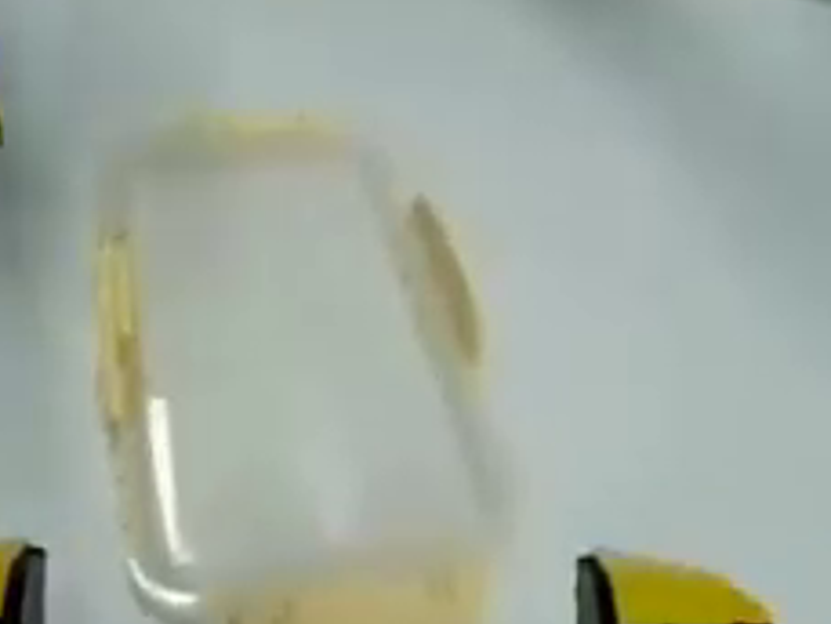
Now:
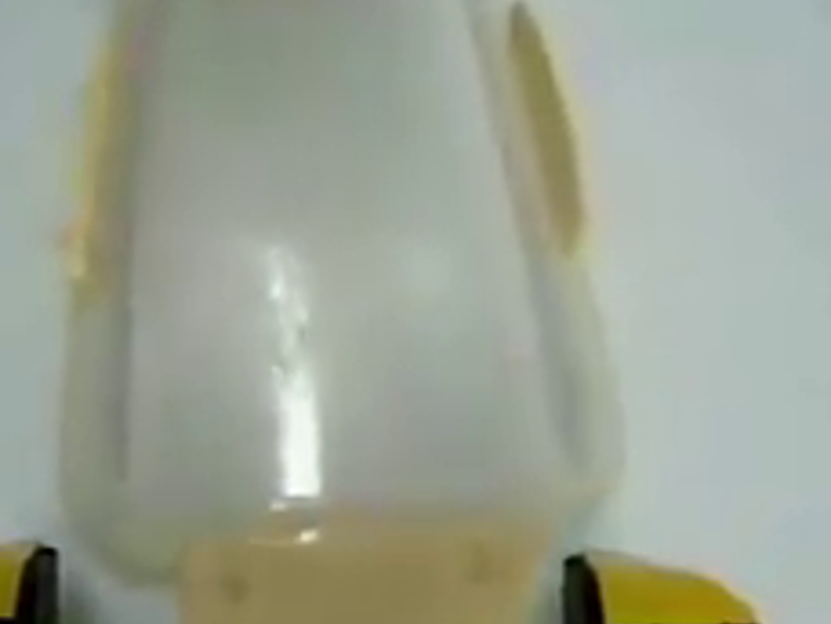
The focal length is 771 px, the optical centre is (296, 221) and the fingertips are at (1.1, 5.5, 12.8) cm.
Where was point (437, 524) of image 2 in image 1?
[395, 558]
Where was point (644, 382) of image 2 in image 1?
[534, 455]
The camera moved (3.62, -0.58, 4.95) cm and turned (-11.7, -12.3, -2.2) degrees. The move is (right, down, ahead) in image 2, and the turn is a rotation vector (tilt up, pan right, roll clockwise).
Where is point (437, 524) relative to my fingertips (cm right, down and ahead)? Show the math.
In image 1: (395, 558)
Lens distortion: too large to triangulate
Depth ≈ 13.6 cm
Right of the camera ≈ 2.7 cm
Down from the camera ≈ 5.7 cm
Offset = (right, down, depth) - fingertips = (2.7, 5.7, 13.6) - (1.1, 5.5, 12.8) = (1.6, 0.2, 0.8) cm
Between the fingers? maybe
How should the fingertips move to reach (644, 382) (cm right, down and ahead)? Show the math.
In image 1: (534, 455)
Lens distortion: too large to triangulate
Depth ≈ 15.1 cm
Right of the camera ≈ 7.5 cm
Down from the camera ≈ 3.5 cm
Offset = (right, down, depth) - fingertips = (7.5, 3.5, 15.1) - (1.1, 5.5, 12.8) = (6.4, -2.0, 2.3) cm
Between the fingers? no
